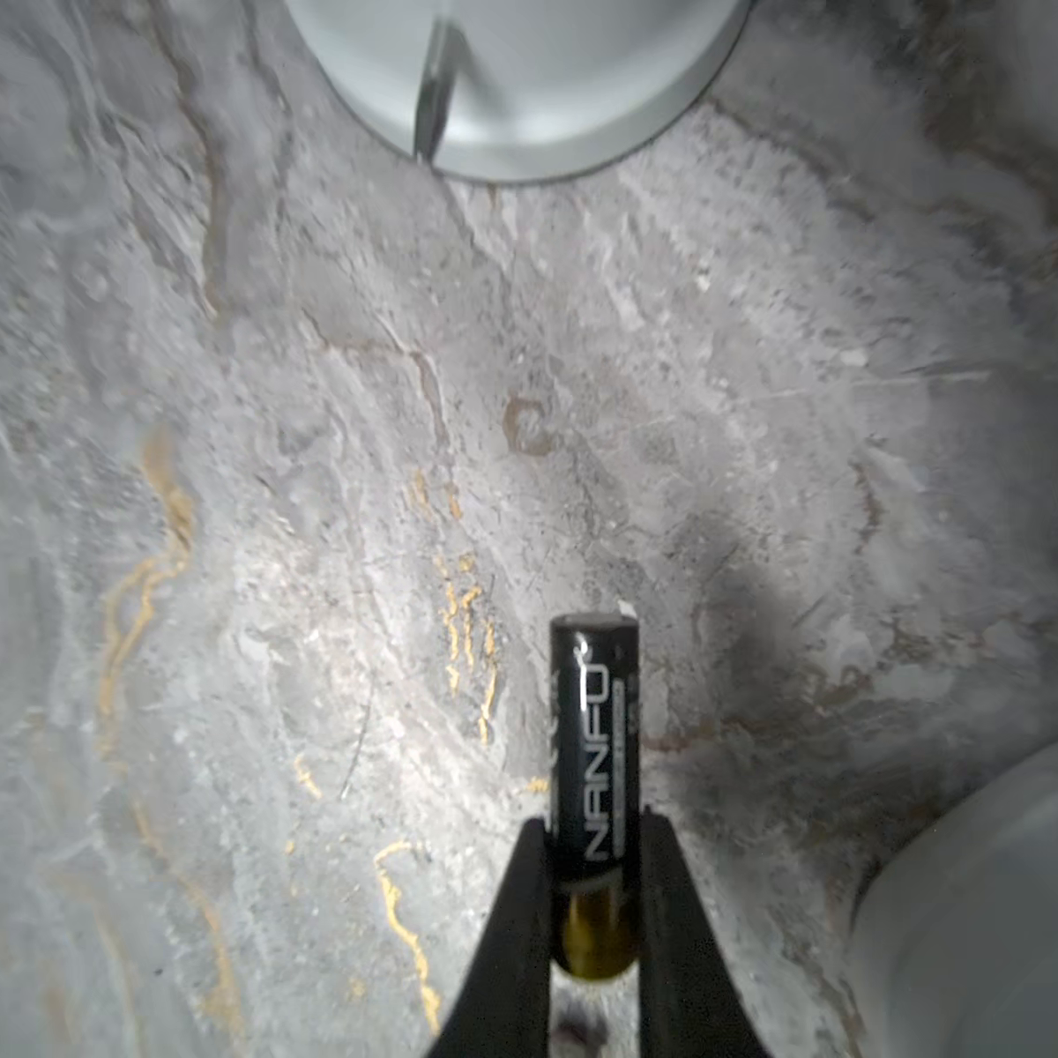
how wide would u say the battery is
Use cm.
1.2 cm

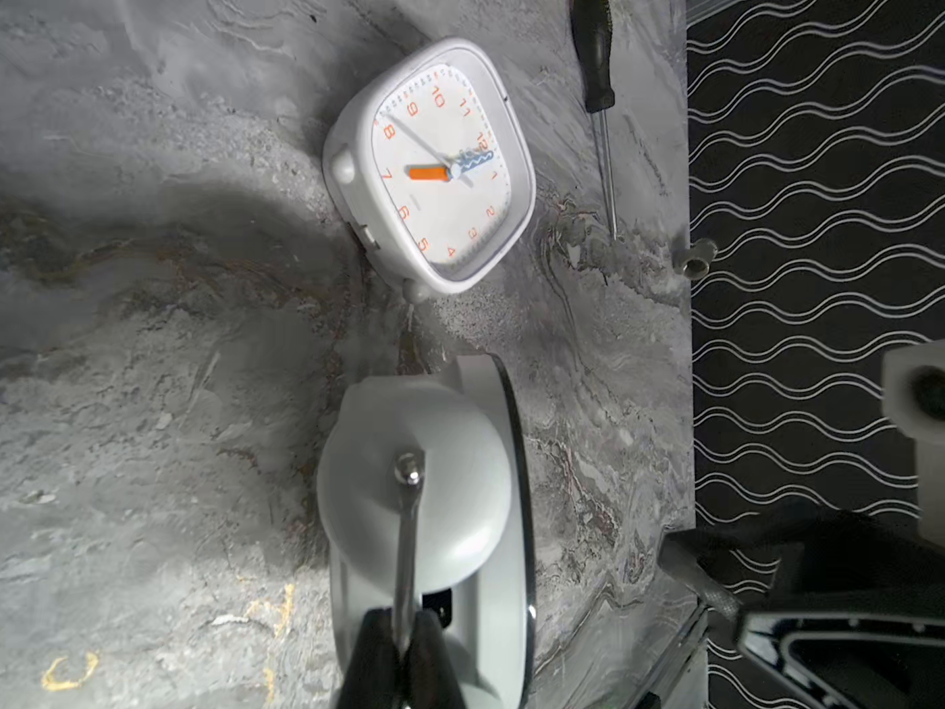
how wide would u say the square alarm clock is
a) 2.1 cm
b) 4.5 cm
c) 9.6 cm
c)

